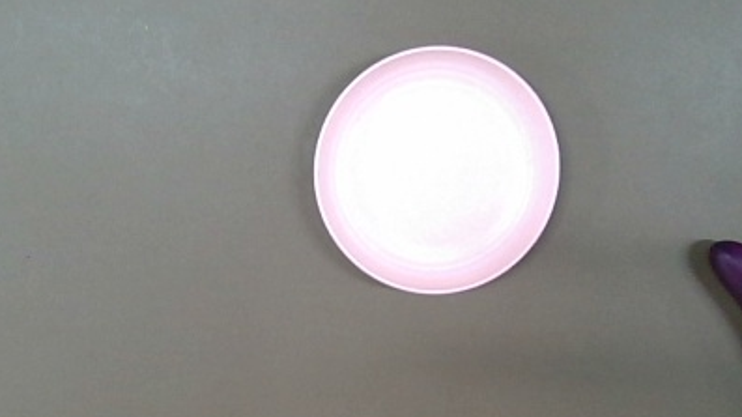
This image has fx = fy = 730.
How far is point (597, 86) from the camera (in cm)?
59.1
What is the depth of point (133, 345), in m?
0.65
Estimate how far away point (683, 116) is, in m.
0.59
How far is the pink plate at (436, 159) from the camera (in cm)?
58.4
